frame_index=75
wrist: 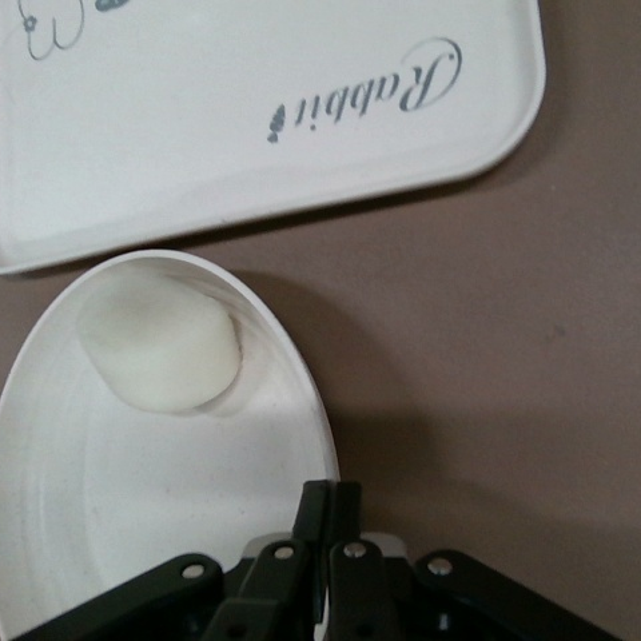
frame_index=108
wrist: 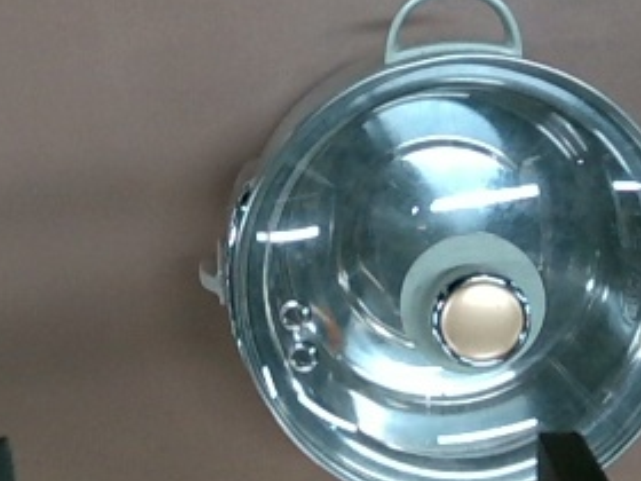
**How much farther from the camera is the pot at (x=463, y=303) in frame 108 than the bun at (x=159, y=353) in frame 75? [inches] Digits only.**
8.7

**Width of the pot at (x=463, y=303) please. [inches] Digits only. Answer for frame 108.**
9.8

